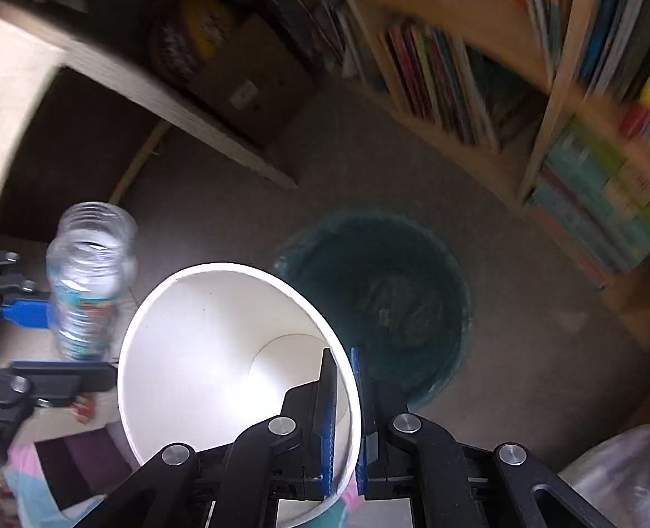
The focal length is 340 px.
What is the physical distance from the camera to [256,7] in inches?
20.43

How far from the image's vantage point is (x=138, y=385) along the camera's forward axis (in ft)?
0.307

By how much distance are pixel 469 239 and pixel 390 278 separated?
0.633 feet

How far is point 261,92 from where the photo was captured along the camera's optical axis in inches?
25.62

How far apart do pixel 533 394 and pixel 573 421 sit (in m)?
0.112

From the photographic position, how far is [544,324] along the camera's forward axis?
0.525 m

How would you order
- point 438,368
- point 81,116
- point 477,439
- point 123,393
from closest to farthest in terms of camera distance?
point 123,393
point 438,368
point 477,439
point 81,116

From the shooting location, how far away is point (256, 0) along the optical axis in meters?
0.510

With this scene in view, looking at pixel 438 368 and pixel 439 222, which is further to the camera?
pixel 439 222

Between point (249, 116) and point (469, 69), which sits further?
point (249, 116)

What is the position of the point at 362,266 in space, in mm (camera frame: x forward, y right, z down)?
(505, 56, 3)

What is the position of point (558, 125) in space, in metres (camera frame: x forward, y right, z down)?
(0.289, 0.256, -0.158)

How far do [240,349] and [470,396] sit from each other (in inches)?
22.07

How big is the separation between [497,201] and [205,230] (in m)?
0.683

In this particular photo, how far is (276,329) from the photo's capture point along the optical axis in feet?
0.478

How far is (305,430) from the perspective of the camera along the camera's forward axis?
0.246 ft

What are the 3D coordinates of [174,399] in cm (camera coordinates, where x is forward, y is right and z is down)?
(10.8, -5.6, 4.9)

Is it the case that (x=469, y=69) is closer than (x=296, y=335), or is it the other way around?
(x=296, y=335)

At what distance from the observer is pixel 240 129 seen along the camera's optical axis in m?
0.688

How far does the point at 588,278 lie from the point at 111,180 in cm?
122.1

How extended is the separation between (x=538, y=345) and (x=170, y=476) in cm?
64.1

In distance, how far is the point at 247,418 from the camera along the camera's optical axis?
0.453ft

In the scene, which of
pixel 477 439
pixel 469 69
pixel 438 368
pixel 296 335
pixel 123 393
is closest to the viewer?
pixel 123 393
